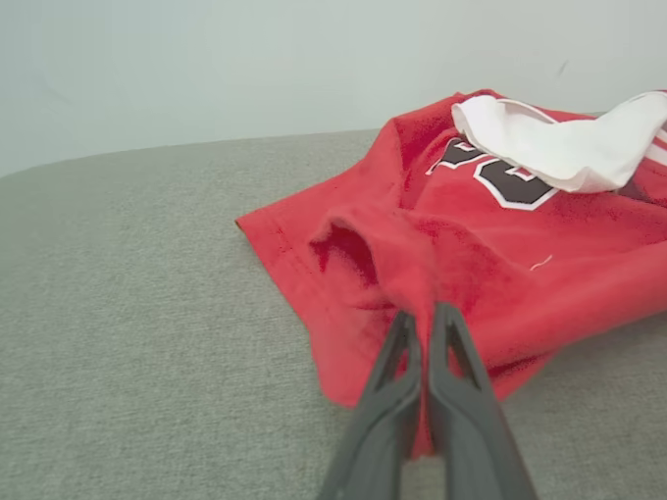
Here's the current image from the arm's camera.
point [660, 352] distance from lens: 7 inches
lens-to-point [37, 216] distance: 14 inches
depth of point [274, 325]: 9 inches
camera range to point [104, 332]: 9 inches
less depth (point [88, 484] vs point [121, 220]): Point [88, 484]
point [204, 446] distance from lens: 7 inches
